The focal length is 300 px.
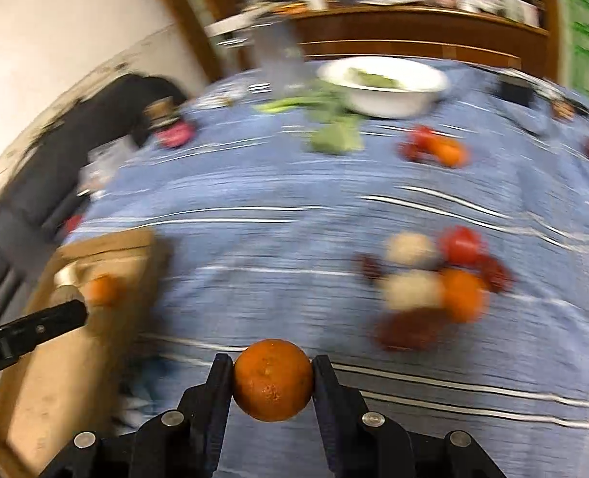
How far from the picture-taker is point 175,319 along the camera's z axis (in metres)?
0.234

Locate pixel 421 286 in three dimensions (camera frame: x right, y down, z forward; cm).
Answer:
(8.0, 2.7, 17.1)

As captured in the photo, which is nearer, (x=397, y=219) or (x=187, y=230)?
(x=397, y=219)

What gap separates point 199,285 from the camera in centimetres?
24.0

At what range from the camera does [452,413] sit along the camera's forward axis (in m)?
0.136

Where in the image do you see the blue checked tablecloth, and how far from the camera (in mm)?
(491, 435), 118 mm

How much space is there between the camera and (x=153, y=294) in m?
0.252

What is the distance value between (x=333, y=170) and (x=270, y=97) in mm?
239

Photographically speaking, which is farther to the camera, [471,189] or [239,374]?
[471,189]

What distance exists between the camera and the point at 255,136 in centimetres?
40.0

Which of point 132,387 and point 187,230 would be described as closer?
point 132,387

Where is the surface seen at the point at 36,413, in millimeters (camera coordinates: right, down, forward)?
(-283, 179, 187)

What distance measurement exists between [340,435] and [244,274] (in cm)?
18.9

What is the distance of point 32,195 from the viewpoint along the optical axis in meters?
0.805

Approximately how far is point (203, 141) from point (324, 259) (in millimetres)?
322

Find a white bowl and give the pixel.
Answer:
(385,85)

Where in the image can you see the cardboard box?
[71,362]

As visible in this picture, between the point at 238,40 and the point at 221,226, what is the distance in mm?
297

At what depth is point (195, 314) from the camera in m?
0.232

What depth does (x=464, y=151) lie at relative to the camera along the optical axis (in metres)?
0.252
